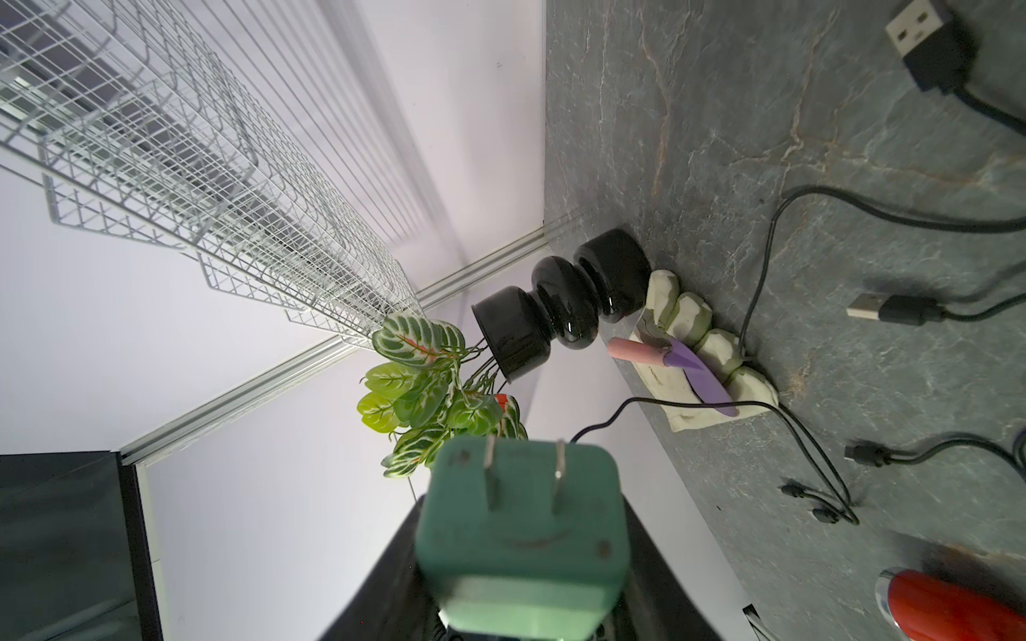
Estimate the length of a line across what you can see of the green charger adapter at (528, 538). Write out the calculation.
Actual size ≈ 3.9 cm
Edges: (417, 530), (629, 546)
Apparent size = √((629 − 417)² + (546 − 530)²) = 213 px
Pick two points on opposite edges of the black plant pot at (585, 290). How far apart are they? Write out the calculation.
Actual size ≈ 9.8 cm
Edges: (545, 257), (588, 344)
Apparent size = √((588 − 545)² + (344 − 257)²) = 97 px
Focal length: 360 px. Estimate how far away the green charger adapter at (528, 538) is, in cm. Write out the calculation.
Depth = focal length × actual size ÷ apparent size = 360 × 3.9 ÷ 213 = 6.6 cm
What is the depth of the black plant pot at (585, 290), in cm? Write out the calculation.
Depth = focal length × actual size ÷ apparent size = 360 × 9.8 ÷ 97 = 36.4 cm
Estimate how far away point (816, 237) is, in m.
0.186
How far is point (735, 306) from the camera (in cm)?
27.0
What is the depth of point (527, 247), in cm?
76.8
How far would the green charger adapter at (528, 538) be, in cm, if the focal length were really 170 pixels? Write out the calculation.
Depth = focal length × actual size ÷ apparent size = 170 × 3.9 ÷ 213 = 3.1 cm
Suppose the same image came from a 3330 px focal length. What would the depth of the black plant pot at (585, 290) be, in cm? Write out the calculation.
Depth = focal length × actual size ÷ apparent size = 3330 × 9.8 ÷ 97 = 336.4 cm
